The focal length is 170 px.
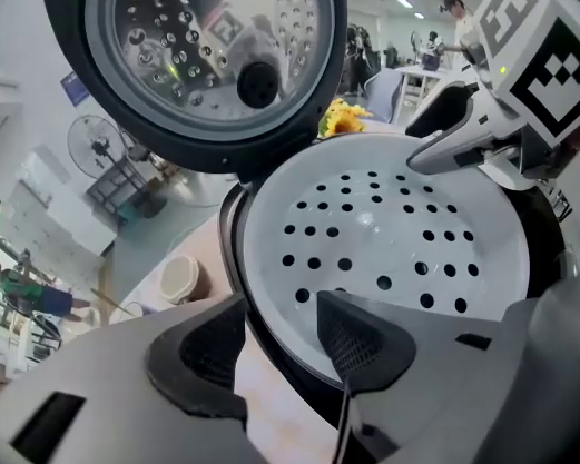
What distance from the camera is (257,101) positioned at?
0.135m

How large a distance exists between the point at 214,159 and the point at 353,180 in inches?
5.18

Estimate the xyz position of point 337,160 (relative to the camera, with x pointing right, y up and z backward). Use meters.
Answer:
(0.046, 0.067, -0.149)

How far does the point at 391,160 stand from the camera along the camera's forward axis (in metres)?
0.182

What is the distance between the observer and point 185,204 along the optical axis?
1.722m

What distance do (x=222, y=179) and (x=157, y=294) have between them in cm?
176.6

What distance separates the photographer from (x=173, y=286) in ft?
0.858

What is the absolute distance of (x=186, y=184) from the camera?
1.967 metres

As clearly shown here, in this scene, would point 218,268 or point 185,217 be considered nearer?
point 218,268

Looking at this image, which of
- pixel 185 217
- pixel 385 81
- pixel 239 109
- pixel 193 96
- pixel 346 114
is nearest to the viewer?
pixel 193 96

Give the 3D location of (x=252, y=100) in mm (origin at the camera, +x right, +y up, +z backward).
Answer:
(-35, 126, -131)

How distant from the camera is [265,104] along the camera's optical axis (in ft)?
0.465

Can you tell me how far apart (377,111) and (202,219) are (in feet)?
6.383

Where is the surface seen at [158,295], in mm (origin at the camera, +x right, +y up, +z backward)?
(-304, -158, -326)

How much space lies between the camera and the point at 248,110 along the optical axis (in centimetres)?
13.7

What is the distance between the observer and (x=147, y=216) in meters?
1.744

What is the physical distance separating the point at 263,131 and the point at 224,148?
1.82 inches

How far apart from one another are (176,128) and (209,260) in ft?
1.012

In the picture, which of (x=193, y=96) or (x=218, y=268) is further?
(x=218, y=268)

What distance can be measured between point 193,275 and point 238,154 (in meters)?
0.233

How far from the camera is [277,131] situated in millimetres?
162

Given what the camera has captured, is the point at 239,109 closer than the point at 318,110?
Yes

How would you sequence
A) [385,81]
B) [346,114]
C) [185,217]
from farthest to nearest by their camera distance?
[185,217]
[385,81]
[346,114]
